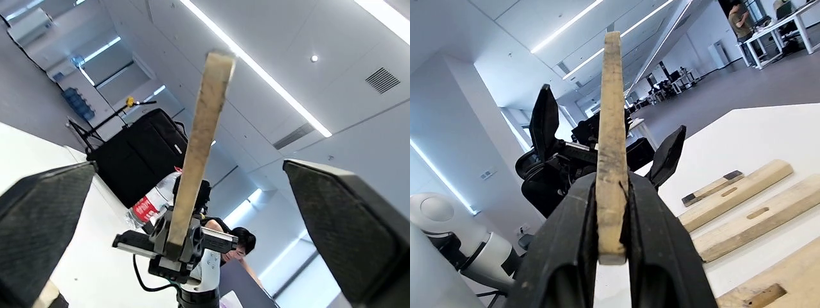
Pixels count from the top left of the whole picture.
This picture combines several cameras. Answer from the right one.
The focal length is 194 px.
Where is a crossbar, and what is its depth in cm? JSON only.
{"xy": [612, 122], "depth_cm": 9.6}
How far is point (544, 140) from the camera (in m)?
0.199
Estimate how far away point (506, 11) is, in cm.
196.5
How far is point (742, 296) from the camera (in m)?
0.196
